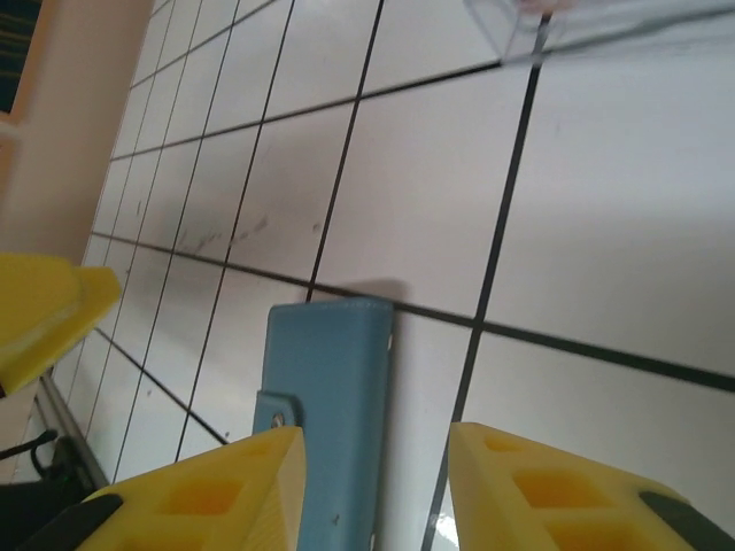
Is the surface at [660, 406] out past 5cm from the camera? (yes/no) Yes.
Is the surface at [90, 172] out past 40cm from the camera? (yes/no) Yes.
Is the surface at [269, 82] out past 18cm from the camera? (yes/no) Yes.
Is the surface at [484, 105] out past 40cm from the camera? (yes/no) No.
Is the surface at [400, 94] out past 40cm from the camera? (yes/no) No.
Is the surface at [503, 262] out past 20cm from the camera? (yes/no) No.
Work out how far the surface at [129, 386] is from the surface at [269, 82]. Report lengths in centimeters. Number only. 27.5
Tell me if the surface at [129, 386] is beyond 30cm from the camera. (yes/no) Yes.
